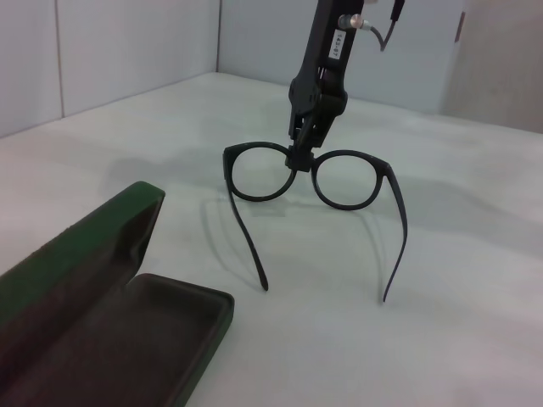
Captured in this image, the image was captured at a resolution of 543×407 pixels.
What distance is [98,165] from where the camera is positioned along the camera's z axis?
49.9 cm

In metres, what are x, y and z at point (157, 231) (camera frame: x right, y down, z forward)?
(-0.084, 0.020, 0.399)

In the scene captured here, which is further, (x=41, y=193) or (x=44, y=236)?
(x=41, y=193)

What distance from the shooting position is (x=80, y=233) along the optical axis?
0.233 m

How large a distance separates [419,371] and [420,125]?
0.538 metres

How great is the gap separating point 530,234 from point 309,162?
211mm

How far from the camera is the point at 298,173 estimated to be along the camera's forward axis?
540 mm

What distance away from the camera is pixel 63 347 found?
25.7 cm

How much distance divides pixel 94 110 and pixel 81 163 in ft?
0.543

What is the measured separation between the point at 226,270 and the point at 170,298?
0.063m

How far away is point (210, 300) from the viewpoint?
30.4 centimetres

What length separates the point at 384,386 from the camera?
0.277m

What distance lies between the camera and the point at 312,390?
0.270 metres

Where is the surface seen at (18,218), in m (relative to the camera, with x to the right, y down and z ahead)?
(-0.187, 0.009, 0.394)

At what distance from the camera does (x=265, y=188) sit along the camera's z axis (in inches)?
19.49

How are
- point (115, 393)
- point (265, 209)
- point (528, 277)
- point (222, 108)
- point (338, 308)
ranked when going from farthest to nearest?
1. point (222, 108)
2. point (265, 209)
3. point (528, 277)
4. point (338, 308)
5. point (115, 393)

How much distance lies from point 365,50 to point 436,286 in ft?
1.817

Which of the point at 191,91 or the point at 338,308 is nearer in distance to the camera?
the point at 338,308

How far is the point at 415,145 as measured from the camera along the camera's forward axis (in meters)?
0.670

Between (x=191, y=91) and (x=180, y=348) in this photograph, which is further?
(x=191, y=91)

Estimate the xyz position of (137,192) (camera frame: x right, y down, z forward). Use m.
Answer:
(-0.069, -0.007, 0.276)

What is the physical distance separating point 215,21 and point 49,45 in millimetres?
393

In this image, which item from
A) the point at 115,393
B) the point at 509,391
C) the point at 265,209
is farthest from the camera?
the point at 265,209
